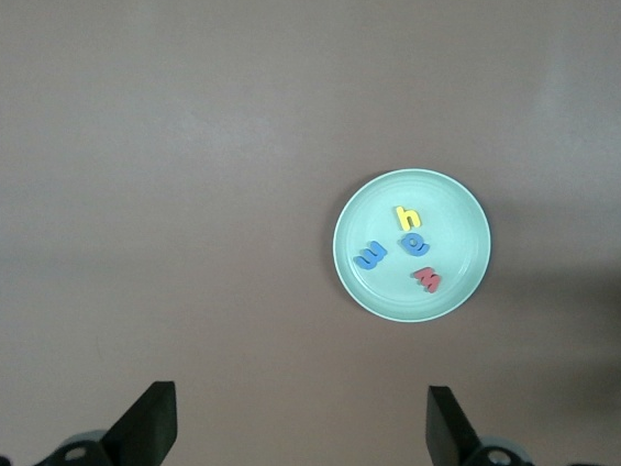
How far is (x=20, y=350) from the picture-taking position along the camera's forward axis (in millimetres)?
643

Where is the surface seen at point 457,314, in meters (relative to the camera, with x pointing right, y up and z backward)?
(0.202, -0.112, -0.571)

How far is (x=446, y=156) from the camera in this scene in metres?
0.542

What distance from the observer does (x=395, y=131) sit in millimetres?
543

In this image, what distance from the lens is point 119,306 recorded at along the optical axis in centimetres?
61.8

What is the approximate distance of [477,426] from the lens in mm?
592

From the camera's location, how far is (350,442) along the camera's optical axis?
24.22 inches

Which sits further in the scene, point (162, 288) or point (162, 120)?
point (162, 288)

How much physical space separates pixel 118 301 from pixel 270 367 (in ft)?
0.781

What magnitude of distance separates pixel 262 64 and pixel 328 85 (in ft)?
0.288

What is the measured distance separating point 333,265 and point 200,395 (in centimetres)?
27.9

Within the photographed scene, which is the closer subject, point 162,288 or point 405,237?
point 405,237

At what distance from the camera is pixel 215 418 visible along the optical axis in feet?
2.069

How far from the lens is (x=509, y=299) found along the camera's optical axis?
561 mm

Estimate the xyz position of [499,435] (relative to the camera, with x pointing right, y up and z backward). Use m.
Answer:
(0.273, -0.293, -0.591)

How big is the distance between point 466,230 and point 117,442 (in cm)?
50.2

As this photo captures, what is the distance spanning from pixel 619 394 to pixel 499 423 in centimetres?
17.0

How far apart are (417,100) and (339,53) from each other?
114mm

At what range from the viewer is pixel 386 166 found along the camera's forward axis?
55.1 centimetres

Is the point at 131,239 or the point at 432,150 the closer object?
the point at 432,150

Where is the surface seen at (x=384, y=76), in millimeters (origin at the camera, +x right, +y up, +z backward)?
(93, 196, -535)
